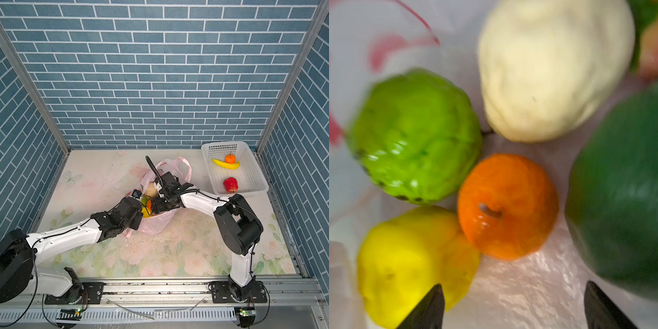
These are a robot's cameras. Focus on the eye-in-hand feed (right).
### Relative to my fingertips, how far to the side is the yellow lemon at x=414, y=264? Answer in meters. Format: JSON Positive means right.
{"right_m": -0.049}

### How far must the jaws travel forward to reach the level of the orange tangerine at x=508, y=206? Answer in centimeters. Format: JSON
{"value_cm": 1.8}

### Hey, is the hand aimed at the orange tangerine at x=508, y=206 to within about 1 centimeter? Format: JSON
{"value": false}

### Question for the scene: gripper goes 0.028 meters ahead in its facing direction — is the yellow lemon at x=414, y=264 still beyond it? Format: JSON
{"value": false}

